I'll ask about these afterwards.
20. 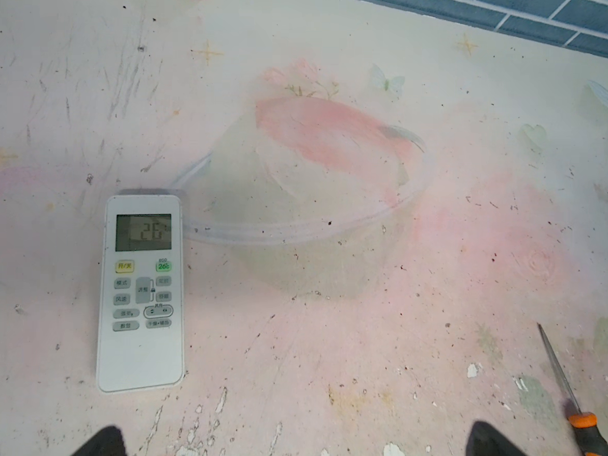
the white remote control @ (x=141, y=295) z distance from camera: 0.238 meters.
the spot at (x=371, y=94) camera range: 0.388 meters.
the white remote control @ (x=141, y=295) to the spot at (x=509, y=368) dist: 0.315 meters.
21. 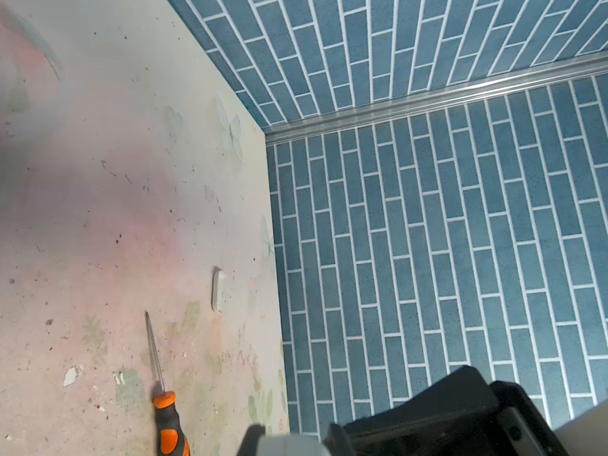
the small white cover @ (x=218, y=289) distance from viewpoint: 0.469 meters.
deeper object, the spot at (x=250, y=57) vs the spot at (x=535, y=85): The spot at (x=535, y=85).
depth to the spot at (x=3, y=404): 0.190 meters.
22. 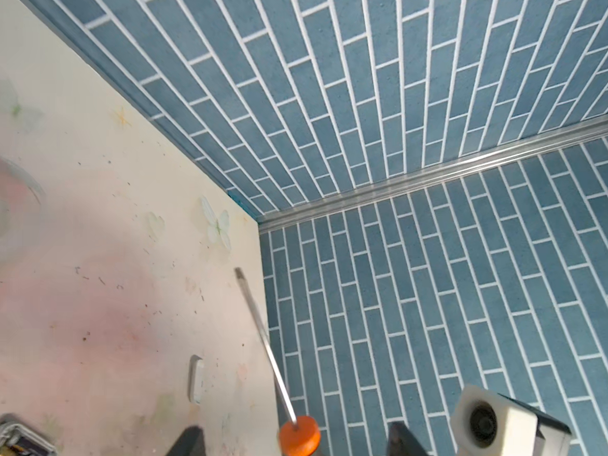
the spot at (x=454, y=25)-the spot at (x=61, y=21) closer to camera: The spot at (x=61, y=21).
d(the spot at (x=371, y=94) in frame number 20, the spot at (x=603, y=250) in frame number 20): 0.304 meters.
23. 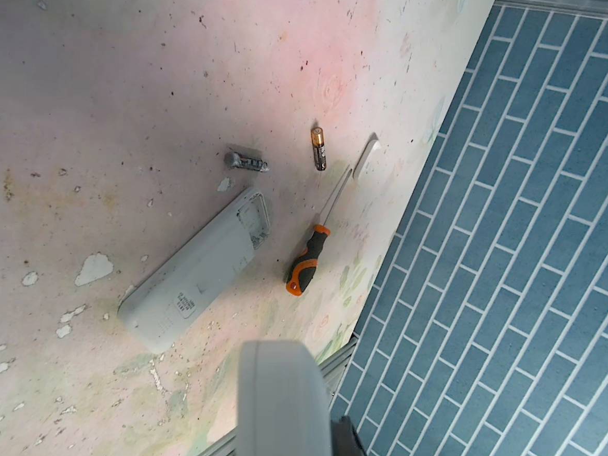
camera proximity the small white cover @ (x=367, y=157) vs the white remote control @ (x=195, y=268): The white remote control.
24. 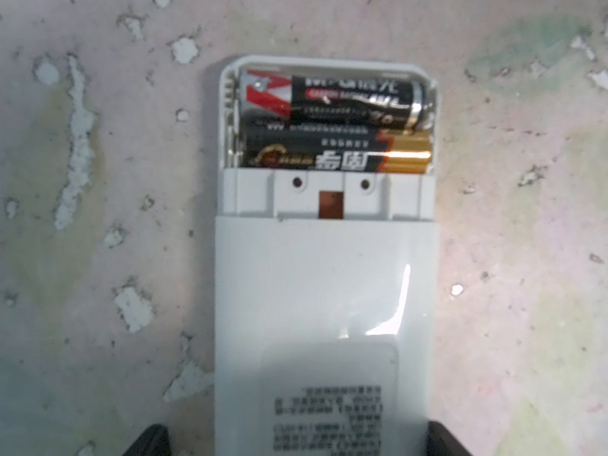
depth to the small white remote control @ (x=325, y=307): 0.080 meters.
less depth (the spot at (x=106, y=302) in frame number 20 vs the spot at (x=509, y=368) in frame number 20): The spot at (x=106, y=302) in frame number 20.
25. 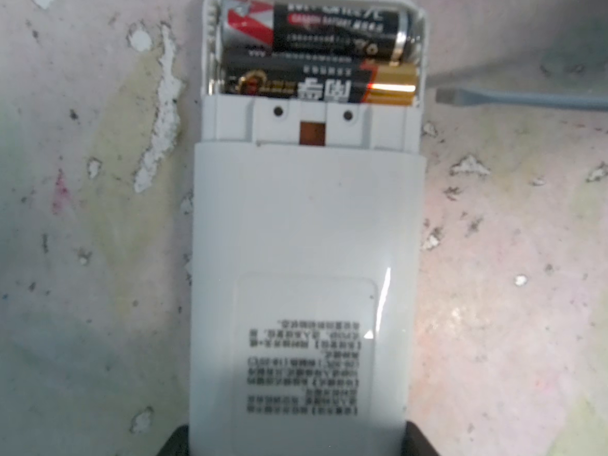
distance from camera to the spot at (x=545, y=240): 0.101 meters.
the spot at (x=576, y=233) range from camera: 0.102 meters.
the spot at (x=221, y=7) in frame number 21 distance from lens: 0.506 meters.
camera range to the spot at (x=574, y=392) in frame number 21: 0.671 meters.
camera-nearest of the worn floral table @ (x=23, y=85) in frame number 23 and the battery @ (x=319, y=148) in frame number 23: The worn floral table.
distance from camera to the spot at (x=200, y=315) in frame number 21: 0.420 meters.
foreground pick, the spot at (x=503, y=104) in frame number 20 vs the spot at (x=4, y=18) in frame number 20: The spot at (x=4, y=18) in frame number 20.
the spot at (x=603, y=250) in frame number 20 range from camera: 0.398 meters.
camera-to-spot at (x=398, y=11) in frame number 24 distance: 0.092 meters.
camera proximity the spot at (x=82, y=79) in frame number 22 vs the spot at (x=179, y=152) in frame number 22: The spot at (x=82, y=79) in frame number 22.
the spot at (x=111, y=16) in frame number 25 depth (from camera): 0.088 meters.
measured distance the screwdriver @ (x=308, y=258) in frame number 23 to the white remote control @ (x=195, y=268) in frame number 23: 0.171 meters.
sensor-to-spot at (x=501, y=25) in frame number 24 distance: 0.095 meters.
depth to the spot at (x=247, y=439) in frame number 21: 0.080 meters.
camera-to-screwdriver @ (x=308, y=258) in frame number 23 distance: 0.392 meters.
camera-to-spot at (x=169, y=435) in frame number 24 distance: 0.095 meters.
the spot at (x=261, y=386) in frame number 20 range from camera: 0.254 meters.
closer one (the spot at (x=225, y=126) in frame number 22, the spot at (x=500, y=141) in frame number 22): The spot at (x=225, y=126) in frame number 22.
